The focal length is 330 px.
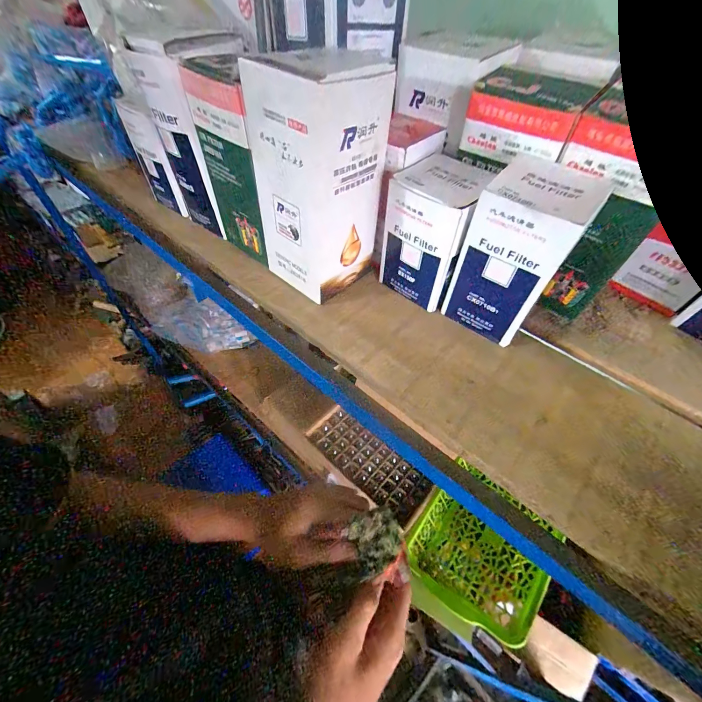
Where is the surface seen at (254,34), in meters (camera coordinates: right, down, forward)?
(-0.139, -0.459, 0.473)

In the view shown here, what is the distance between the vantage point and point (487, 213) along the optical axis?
285mm

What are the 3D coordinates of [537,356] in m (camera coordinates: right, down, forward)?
(0.209, 0.007, 0.364)

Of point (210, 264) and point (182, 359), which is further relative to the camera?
point (182, 359)

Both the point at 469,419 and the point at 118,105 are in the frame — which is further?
the point at 118,105

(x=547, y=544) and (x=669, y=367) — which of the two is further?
(x=669, y=367)

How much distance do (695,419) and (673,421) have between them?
29 mm

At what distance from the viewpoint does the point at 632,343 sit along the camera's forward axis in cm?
38.4

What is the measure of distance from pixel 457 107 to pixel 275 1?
22.7cm

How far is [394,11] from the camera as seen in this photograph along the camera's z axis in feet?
1.138

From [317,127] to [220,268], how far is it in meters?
0.252

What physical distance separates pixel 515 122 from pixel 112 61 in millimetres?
602

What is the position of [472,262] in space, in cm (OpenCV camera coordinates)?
(12.1, -8.8, 32.5)

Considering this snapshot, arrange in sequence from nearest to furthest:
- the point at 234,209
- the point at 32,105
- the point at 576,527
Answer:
the point at 576,527 → the point at 234,209 → the point at 32,105

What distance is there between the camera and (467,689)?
918mm

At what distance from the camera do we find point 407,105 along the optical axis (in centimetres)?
37.7

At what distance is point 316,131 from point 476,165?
18.4cm

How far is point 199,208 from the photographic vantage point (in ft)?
1.500

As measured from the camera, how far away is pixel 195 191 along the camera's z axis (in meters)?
0.436

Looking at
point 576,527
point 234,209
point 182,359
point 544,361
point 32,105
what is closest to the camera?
point 576,527

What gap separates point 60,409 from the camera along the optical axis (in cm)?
81.0

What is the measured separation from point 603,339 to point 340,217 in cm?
33.8

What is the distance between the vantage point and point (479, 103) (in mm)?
311
